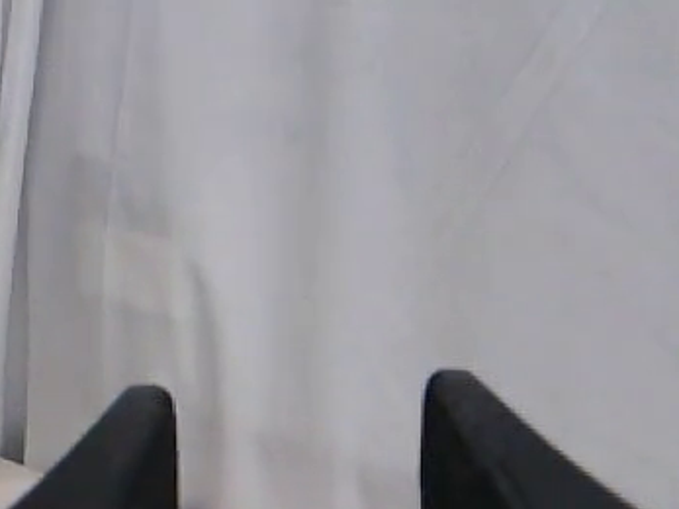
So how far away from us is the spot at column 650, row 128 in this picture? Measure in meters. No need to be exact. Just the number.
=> 0.71
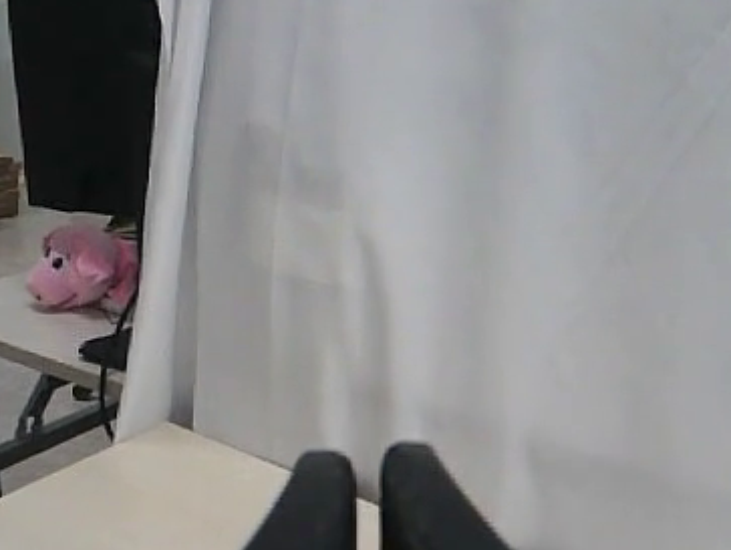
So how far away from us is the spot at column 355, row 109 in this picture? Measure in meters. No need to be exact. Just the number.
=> 0.88
